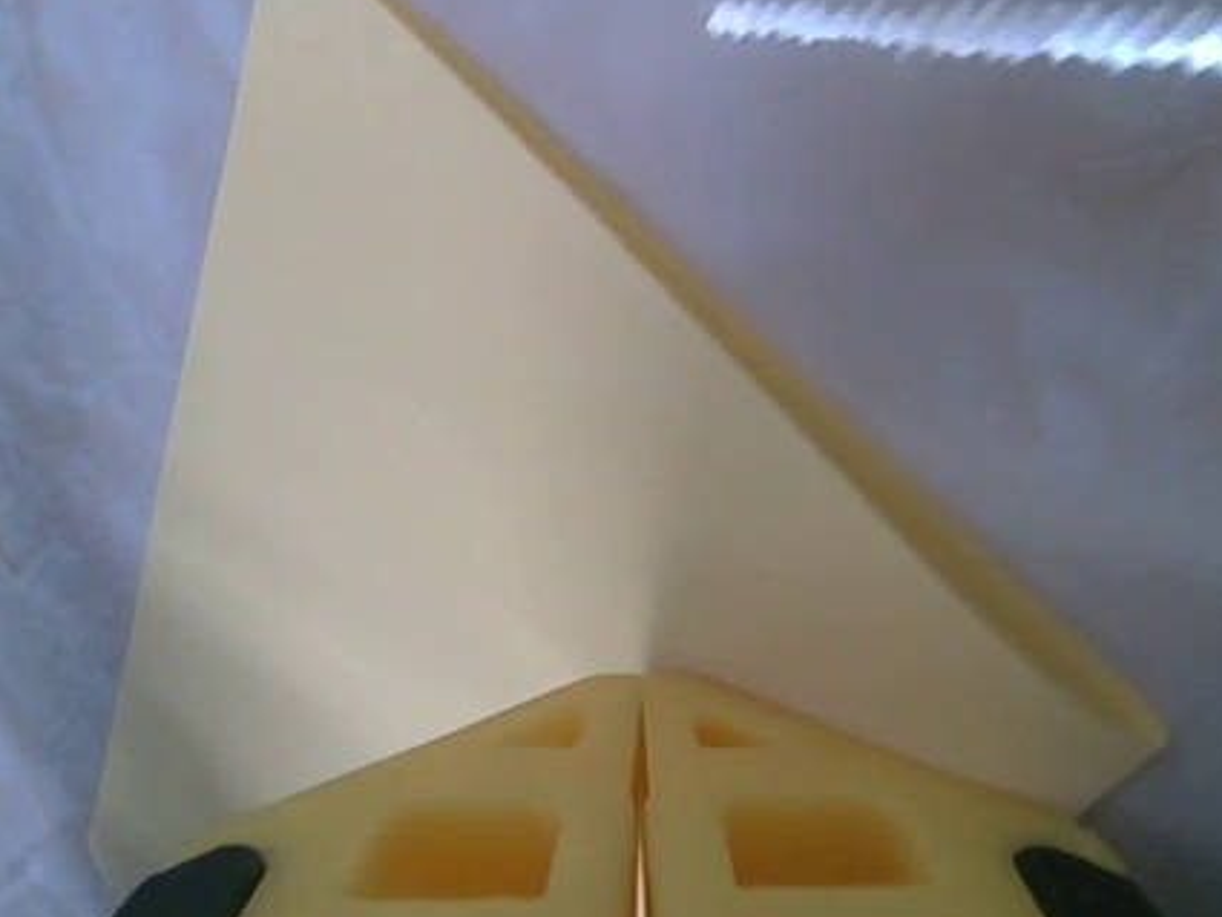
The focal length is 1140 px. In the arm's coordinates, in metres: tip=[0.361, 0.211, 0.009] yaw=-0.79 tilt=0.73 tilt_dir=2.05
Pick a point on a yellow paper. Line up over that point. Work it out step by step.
Yellow paper: at (470, 490)
Where the gripper would land: (658, 720)
Gap right in the picture ≈ -0.021 m
Gap up in the picture ≈ 0.014 m
Picture right, in the arm's axes = (cos(yaw), sin(yaw)) = (cos(-0.79), sin(-0.79)) = (0.704, -0.710)
Picture up, in the arm's axes = (-sin(yaw), cos(yaw)) = (0.710, 0.704)
Move = gap right * picture right + gap up * picture up = -0.021 * (0.704, -0.710) + 0.014 * (0.710, 0.704) = (-0.005, 0.025) m
Target = tip + move = (0.361, 0.211) + (-0.005, 0.025) = (0.356, 0.236) m
Distance to move = sqrt((-0.005)^2 + 0.025^2) = 0.025 m
Lined up already (within 0.02 m)? 0.025 >= 0.02, so no
